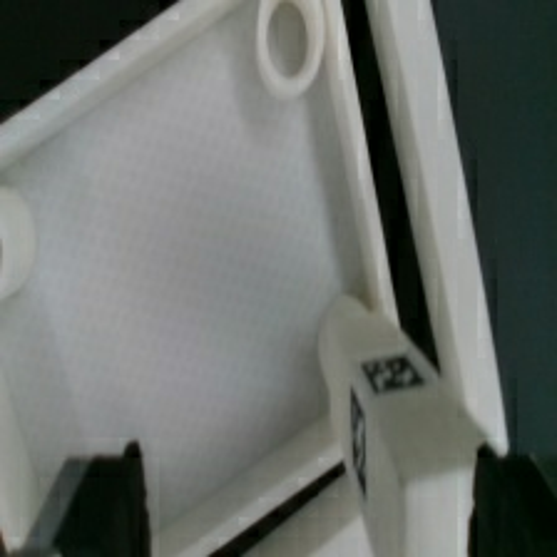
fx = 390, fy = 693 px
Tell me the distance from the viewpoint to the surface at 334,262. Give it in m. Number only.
0.232
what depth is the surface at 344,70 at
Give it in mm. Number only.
199
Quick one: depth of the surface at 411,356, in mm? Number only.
165
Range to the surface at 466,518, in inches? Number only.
4.4
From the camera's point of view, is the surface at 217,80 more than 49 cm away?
No.
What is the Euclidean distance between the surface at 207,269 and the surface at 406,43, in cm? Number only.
12.7
